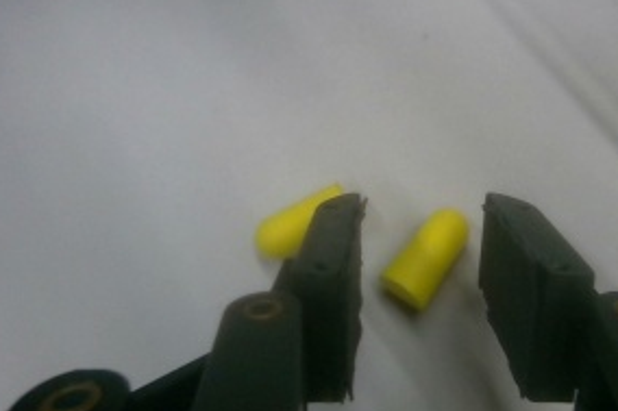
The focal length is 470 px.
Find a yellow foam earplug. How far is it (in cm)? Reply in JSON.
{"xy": [414, 275], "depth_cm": 10.5}
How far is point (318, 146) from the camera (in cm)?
13.1
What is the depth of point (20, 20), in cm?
15.1
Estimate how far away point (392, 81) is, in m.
0.138
